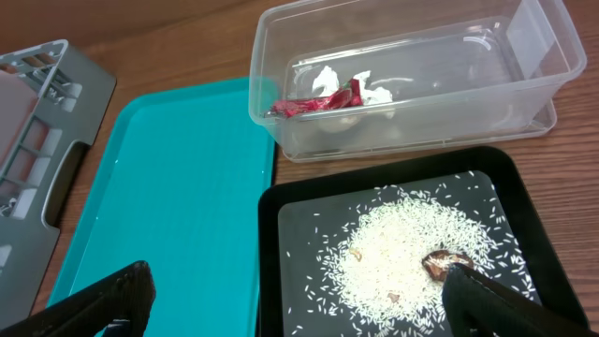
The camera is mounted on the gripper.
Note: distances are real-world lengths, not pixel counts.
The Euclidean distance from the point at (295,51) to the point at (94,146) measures forty centimetres.
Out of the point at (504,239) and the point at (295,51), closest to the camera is the point at (504,239).
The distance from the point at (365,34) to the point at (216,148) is twenty-seven centimetres.
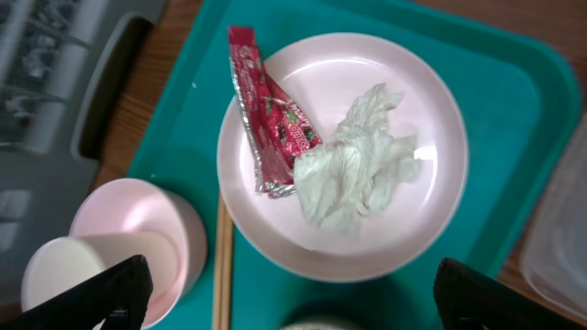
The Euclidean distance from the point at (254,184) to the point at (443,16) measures nineteen centimetres.
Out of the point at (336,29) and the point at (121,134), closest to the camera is the point at (336,29).
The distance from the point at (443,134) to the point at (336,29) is twelve centimetres.
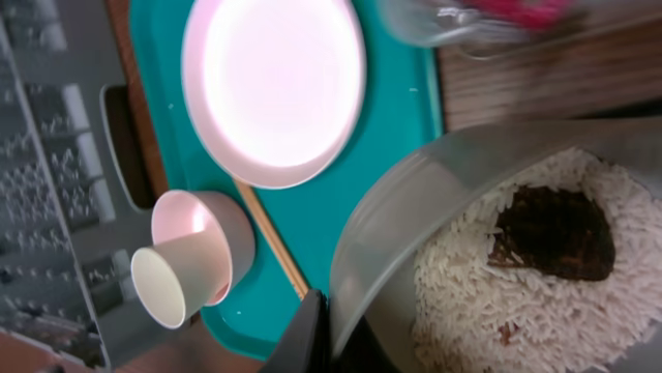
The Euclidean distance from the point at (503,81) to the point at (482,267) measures fifteen centimetres.
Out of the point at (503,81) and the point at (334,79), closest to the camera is the point at (503,81).
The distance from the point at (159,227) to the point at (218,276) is ten centimetres.
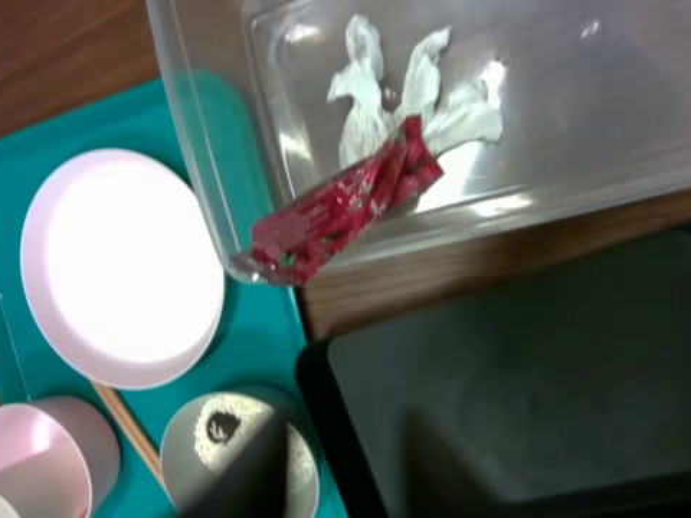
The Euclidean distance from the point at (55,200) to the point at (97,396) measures seventeen centimetres.
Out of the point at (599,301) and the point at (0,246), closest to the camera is the point at (599,301).
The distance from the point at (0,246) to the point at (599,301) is forty-eight centimetres.
